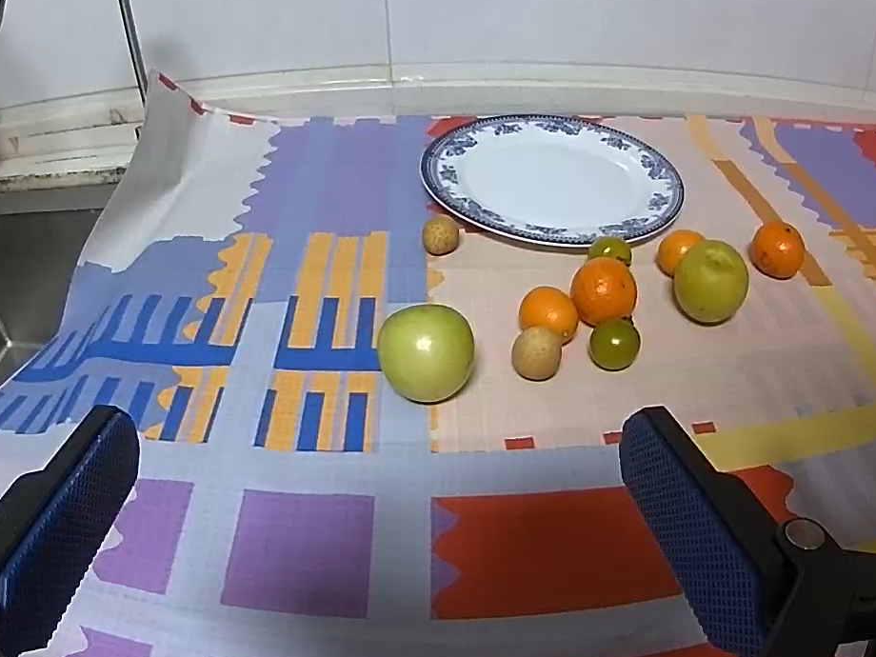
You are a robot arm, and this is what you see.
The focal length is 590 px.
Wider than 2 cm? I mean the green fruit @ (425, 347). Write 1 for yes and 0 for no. 1
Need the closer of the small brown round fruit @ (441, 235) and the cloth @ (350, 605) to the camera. cloth
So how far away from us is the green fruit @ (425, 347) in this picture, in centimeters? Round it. 28
